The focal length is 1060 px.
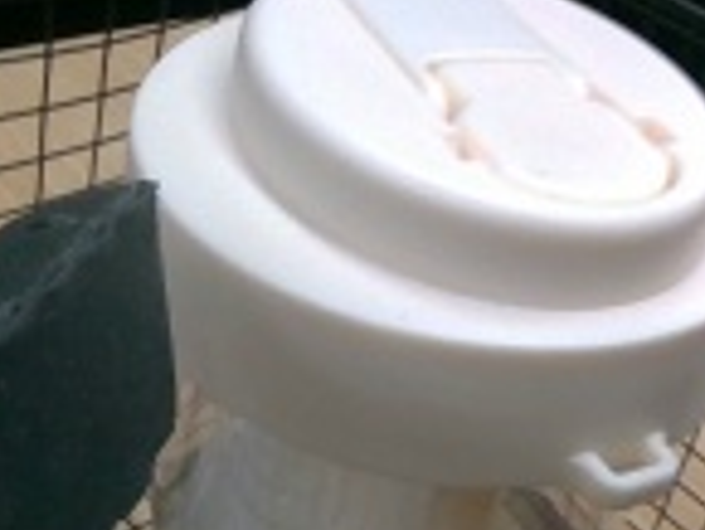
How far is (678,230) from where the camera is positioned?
11.4 centimetres

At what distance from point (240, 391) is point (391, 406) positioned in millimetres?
18

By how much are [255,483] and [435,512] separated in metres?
0.02

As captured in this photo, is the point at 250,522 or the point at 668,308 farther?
the point at 250,522

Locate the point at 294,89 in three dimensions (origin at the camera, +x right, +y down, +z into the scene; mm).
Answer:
(-6, -20, 122)

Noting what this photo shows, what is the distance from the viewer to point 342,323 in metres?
0.11

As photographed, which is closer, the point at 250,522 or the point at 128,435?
the point at 128,435

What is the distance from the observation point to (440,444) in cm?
11.3

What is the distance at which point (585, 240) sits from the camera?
0.358 feet

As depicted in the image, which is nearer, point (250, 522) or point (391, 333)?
point (391, 333)

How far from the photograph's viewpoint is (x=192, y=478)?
0.495 feet

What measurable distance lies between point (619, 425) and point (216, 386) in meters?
0.04

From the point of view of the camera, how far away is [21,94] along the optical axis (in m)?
0.46

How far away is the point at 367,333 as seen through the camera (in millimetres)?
109

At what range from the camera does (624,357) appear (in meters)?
0.11

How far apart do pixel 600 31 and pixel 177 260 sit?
0.223 ft

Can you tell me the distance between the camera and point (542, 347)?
0.11m

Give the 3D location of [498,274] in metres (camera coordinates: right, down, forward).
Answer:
(0.015, 0.001, 0.110)

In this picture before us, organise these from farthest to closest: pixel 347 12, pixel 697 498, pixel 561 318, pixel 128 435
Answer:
pixel 697 498 > pixel 347 12 > pixel 561 318 > pixel 128 435

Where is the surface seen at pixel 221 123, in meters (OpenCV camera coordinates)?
(-0.015, -0.017, 0.131)

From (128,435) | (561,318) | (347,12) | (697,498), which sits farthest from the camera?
(697,498)

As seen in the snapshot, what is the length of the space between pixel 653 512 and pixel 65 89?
1.001 feet
